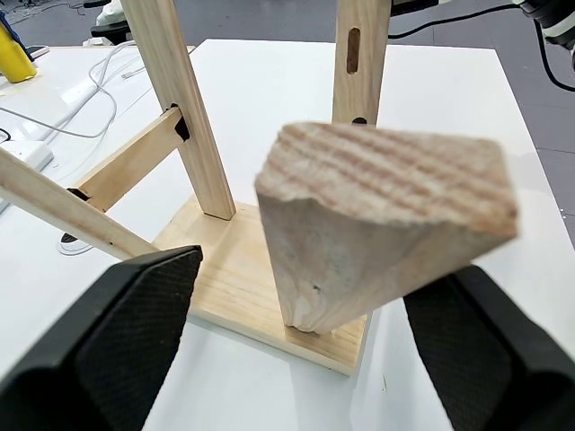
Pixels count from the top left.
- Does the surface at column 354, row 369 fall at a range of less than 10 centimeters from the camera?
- No
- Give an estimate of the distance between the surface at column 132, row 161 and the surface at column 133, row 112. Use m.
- About 0.431 meters
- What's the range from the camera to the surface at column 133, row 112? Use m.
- About 0.519 meters
